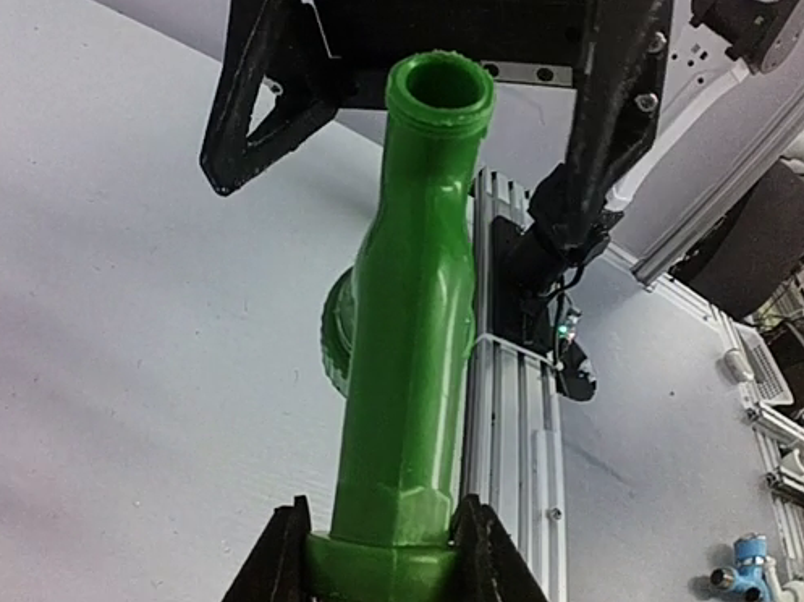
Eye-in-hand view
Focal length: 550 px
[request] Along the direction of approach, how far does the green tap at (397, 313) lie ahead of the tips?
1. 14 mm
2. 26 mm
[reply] 1. 14 mm
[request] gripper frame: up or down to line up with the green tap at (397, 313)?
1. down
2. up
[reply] 2. up
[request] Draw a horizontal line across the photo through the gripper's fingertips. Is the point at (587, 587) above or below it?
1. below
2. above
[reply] 1. below
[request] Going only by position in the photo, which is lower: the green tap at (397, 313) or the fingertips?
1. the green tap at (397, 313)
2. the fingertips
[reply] 2. the fingertips
